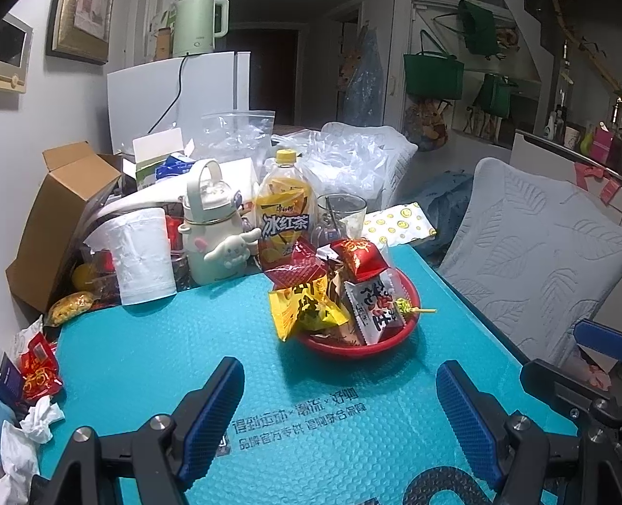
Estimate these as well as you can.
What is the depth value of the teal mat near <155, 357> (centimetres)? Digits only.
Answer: 32.0
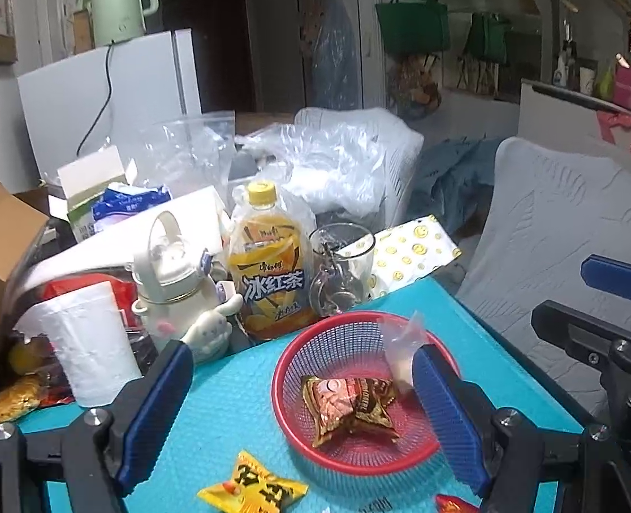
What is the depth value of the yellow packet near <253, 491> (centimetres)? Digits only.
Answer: 24.0
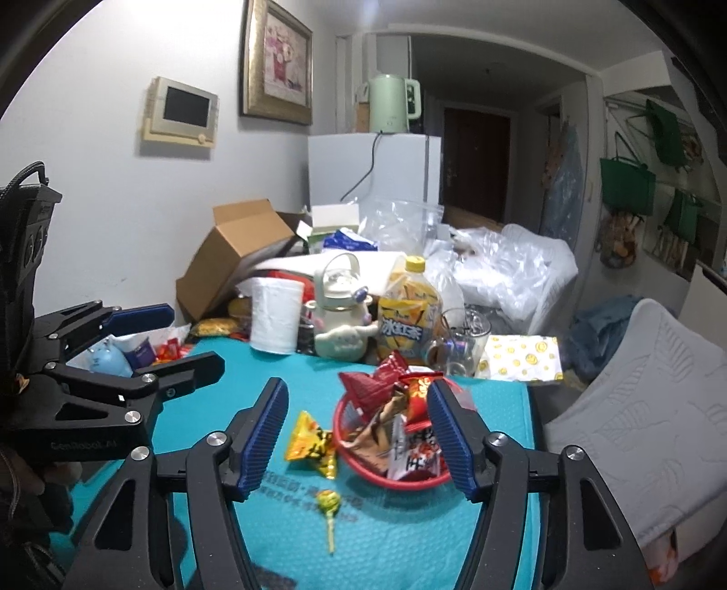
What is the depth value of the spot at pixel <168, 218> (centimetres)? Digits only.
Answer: 50.6
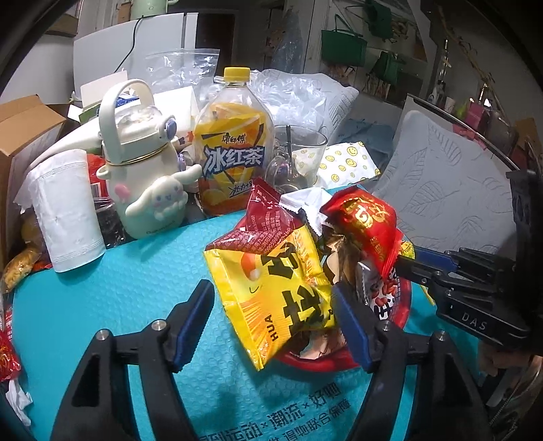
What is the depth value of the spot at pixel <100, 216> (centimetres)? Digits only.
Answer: 21.0
